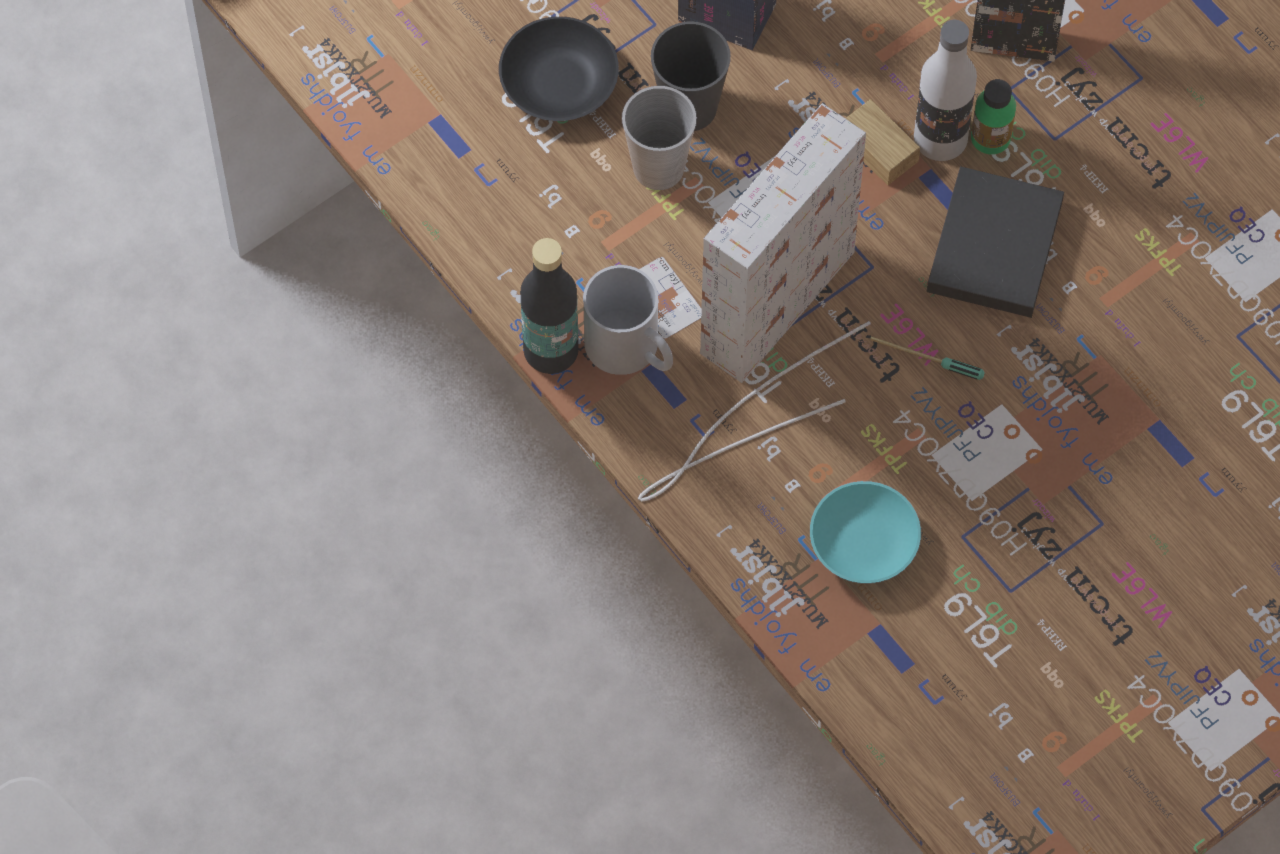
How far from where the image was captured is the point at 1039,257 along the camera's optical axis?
461.9cm

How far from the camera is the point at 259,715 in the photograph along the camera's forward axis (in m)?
5.12

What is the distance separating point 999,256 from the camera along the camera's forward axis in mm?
4620

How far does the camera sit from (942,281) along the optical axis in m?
4.61

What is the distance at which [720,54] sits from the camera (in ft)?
15.27

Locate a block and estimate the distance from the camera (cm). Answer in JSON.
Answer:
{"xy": [884, 143], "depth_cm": 466.9}

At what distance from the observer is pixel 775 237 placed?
14.281 ft

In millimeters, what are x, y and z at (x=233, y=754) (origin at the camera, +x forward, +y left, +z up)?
(5104, 489, -394)

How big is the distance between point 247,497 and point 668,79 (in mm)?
883

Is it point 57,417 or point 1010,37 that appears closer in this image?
point 1010,37

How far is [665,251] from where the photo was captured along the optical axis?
15.258 ft

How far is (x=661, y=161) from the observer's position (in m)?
4.60

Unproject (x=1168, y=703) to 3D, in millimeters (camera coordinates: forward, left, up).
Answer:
(4427, -551, -288)

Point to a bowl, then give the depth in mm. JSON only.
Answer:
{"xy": [865, 532], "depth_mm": 4505}

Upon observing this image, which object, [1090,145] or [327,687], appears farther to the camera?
[327,687]

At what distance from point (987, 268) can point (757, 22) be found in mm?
386

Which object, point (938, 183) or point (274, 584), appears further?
point (274, 584)

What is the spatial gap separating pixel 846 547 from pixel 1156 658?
34.6 cm

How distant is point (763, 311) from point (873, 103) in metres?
0.34
